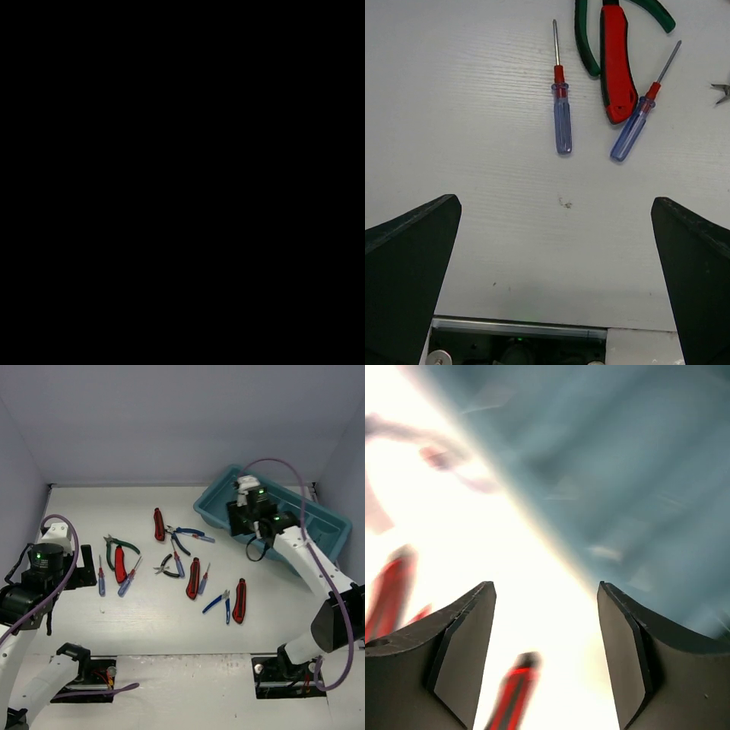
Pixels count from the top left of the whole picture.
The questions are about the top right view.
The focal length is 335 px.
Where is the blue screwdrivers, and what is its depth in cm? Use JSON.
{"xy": [561, 112], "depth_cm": 37.8}
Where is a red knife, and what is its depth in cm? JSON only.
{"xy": [615, 61], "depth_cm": 38.0}
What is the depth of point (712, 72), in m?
0.404
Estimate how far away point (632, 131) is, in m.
0.384
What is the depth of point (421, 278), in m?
0.111
